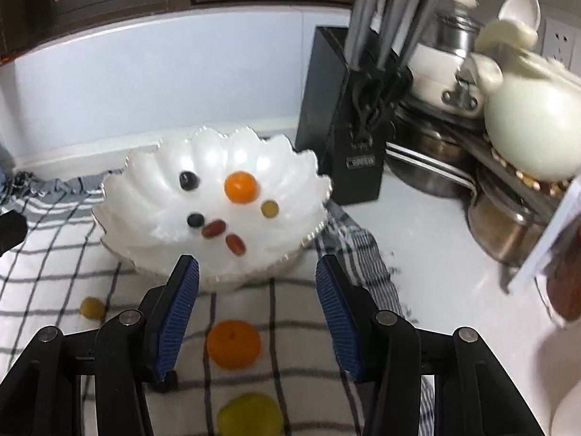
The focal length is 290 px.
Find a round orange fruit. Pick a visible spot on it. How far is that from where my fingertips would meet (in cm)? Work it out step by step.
Where the fingertips would meet: at (260, 263), depth ≈ 12.9 cm
Round orange fruit: at (240, 187), depth ≈ 38.7 cm
Forward = object depth − fingertip depth = 38.7 − 12.9 = 25.8 cm
Right of the fingertips ≈ -2.3 cm
Down from the fingertips ≈ -3.1 cm
Distance = √(forward² + right² + down²) = √(25.8² + (-2.3)² + (-3.1)²) = 26.1 cm
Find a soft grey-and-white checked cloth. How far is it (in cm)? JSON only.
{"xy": [54, 283], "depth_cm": 28.8}
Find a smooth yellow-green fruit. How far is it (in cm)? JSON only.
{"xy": [250, 419], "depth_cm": 15.4}
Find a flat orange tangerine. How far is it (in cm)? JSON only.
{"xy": [233, 343], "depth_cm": 21.4}
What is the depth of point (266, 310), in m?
0.28
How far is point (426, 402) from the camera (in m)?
0.17
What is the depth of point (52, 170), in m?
0.46
